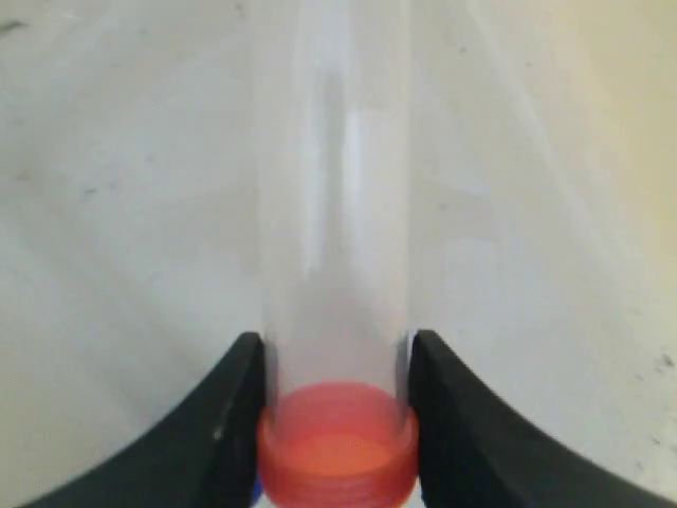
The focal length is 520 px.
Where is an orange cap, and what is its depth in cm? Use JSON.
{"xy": [336, 456], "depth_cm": 9.1}
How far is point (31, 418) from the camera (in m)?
0.150
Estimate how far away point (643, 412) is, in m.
0.159
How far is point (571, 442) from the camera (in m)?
0.163
